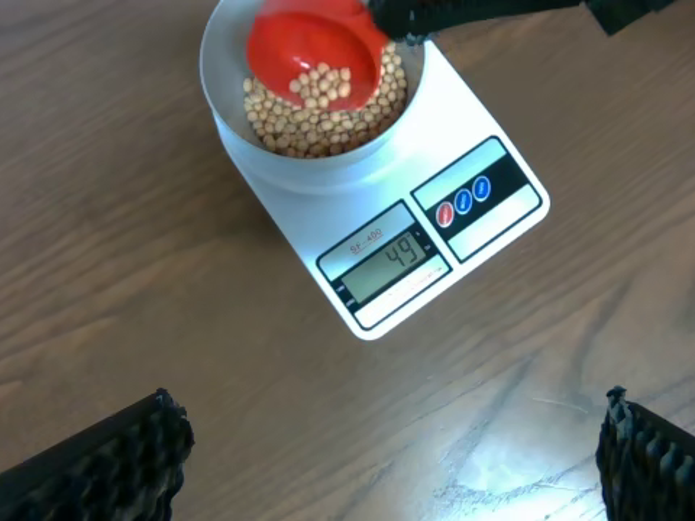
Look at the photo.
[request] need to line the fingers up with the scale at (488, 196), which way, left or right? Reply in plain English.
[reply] The scale at (488, 196) is positioned to the gripper's right.
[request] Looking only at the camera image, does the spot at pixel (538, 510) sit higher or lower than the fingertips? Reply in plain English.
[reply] In the camera image, the spot at pixel (538, 510) appears lower than the fingertips.
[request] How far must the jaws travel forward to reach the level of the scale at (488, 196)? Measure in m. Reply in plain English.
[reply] The remaining forward travel before the fingers are even with the scale at (488, 196) is 0.217 metres.
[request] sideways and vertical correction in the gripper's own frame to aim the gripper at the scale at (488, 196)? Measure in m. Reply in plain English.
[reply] In the tool frame, pointing the fingers straight at the scale at (488, 196) calls for a shift of 0.058 metres to the right and 0.023 metres down.
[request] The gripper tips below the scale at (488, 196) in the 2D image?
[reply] Yes.
